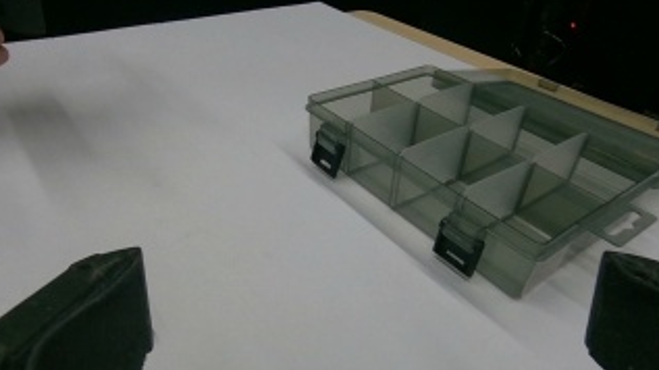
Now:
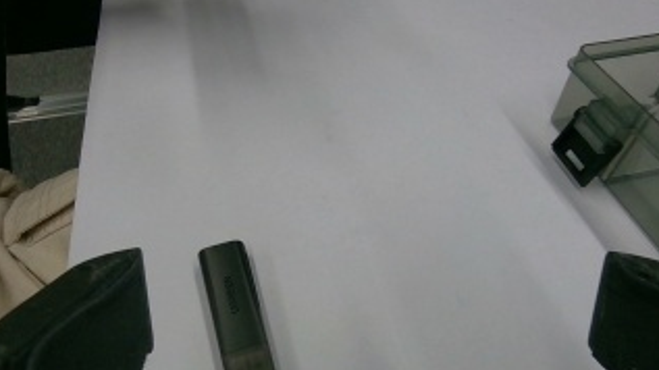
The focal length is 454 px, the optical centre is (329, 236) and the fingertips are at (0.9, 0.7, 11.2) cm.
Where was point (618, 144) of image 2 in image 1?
[342, 146]
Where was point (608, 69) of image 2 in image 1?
[330, 108]
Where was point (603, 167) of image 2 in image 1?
[340, 162]
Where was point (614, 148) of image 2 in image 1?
[340, 149]
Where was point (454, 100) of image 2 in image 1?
[242, 146]
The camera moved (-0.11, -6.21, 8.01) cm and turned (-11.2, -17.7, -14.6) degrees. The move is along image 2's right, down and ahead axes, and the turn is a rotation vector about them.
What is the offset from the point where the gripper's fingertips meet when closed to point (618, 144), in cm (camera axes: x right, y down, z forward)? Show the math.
In image 1: (342, 146)
Lens distortion: small
With the camera's turn undone = (342, 146) rotated by (11.2, 17.7, 14.6) degrees = (531, 66)
Parallax in x = 531 - 618 = -87 px
Pixels from centre = 531 - 329 = 202 px
Depth = (focal length · move right - pixels from centre · move ahead) / parallax = (454 · (-0.11) - 202 · 8.01) / (-87) = (-49.94 - 1618.02) / (-87) = -1667.96 / (-87) = 19.2 cm
Right of the camera = (x - centre x) · depth / focal length = (618 - 329) · 19.2 / 454 = 12.2 cm
Down from the camera = (y - centre y) · depth / focal length = (144 - 236) · 19.2 / 454 = -3.9 cm
From the fingertips = (right, down, depth) - fingertips = (12.2, -3.9, 19.2) - (0.9, 0.7, 11.2) = (11.3, -4.6, 8.0) cm
Would the fingertips close on that exact spot? no
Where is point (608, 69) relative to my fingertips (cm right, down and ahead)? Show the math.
In image 1: (330, 108)
Lens distortion: small
With the camera's turn undone = (330, 108) rotated by (11.2, 17.7, 14.6) degrees = (531, 18)
Parallax in x = 531 - 608 = -77 px
Pixels from centre = 531 - 329 = 202 px
Depth = (focal length · move right - pixels from centre · move ahead) / parallax = (454 · (-0.11) - 202 · 8.01) / (-77) = (-49.94 - 1618.02) / (-77) = -1667.96 / (-77) = 21.7 cm
Right of the camera ≈ 13.5 cm
Down from the camera ≈ -8.1 cm
From the fingertips = (right, down, depth) - fingertips = (13.5, -8.1, 21.7) - (0.9, 0.7, 11.2) = (12.6, -8.8, 10.5) cm
Would the fingertips close on that exact spot? no
